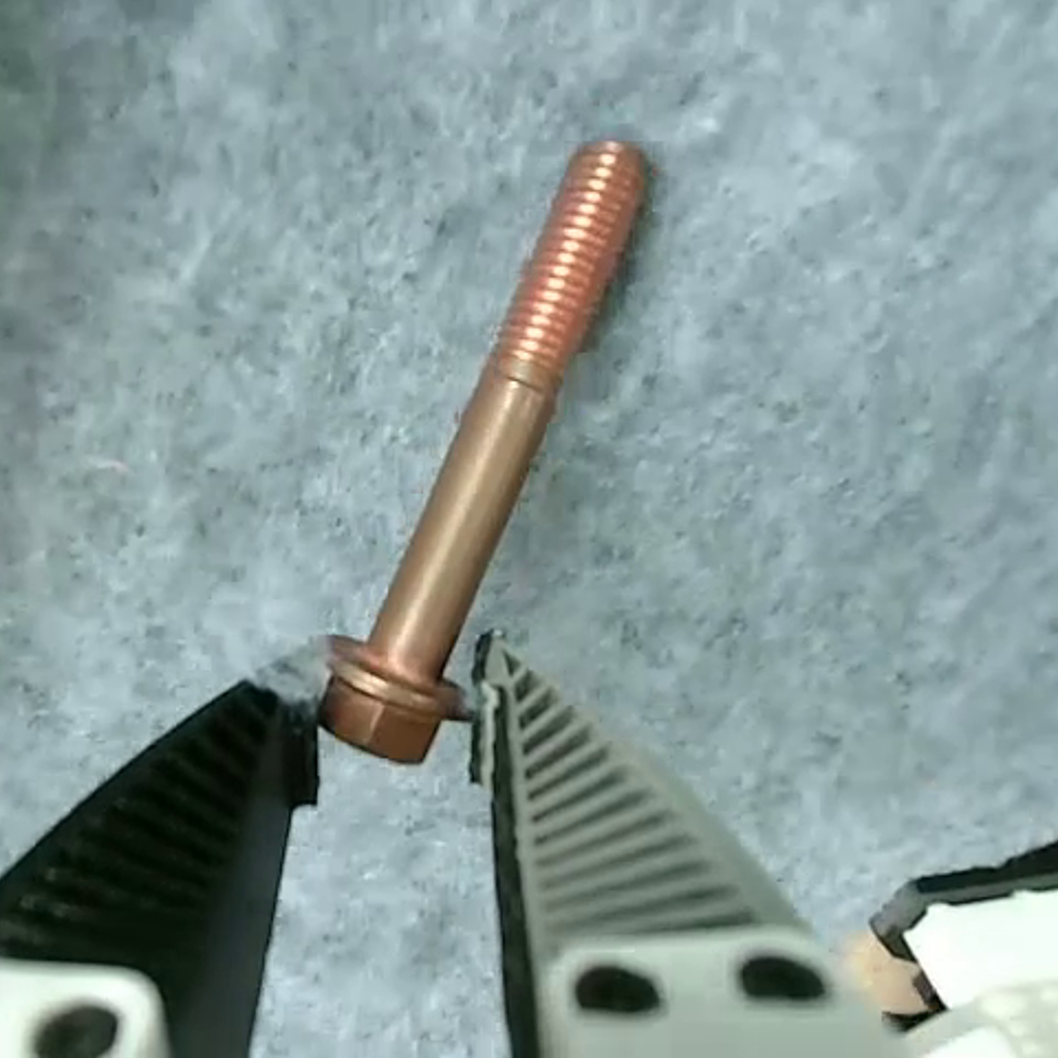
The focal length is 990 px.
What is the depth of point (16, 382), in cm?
12.5
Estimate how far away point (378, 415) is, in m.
0.13
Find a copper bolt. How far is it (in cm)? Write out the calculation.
Location: (391, 695)
Edge pixels: (370, 753), (582, 147)
Size in the image = √((582 - 370)² + (753 - 147)²) = 642 px
Real size ≈ 7.5 cm
Depth = focal length × real size / size in the image = 990 × 7.5 / 642 = 11.6 cm
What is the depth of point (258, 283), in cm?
12.0
